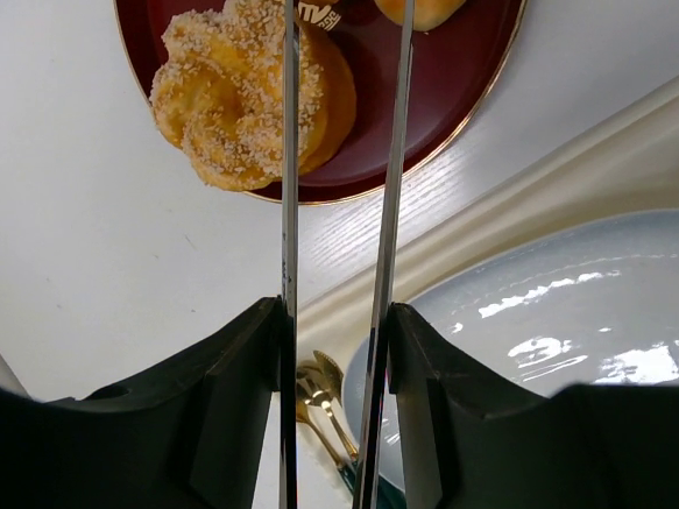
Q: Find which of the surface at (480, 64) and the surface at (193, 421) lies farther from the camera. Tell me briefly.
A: That's the surface at (480, 64).
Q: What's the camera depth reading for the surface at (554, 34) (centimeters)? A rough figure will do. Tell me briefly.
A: Roughly 27 cm from the viewpoint.
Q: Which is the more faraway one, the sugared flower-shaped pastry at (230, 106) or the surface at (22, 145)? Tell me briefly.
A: Probably the surface at (22, 145).
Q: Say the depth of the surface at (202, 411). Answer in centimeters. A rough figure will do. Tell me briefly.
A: It's 8 cm away.
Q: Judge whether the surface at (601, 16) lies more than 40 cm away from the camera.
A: no
